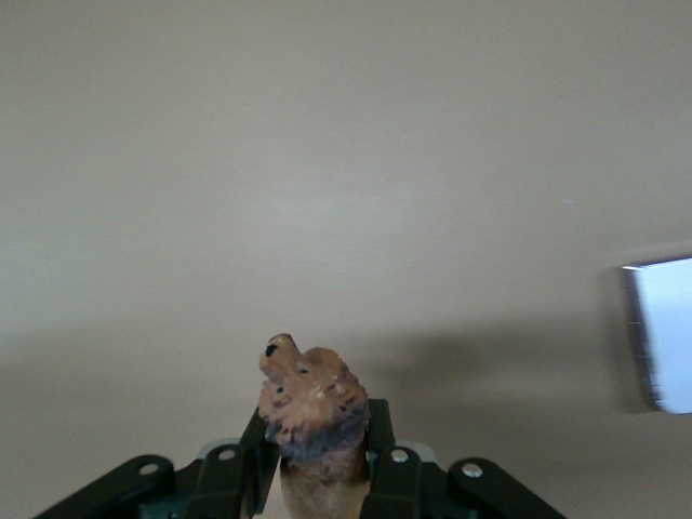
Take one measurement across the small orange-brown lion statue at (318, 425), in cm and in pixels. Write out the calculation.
Physical size ≈ 3.2 cm
Opposite edges: (267, 426), (367, 425)
Size in pixels = √((367 − 267)² + (426 − 425)²) = 100 px
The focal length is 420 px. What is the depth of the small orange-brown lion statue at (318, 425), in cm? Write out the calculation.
Depth = focal length × physical size / size in pixels = 420 × 3.2 / 100 = 13.4 cm
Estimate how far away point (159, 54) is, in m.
0.287
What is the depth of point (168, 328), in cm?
28.5
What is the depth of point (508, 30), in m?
0.256
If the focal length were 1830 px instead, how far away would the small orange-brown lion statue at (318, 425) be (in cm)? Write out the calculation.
Depth = focal length × physical size / size in pixels = 1830 × 3.2 / 100 = 58.6 cm
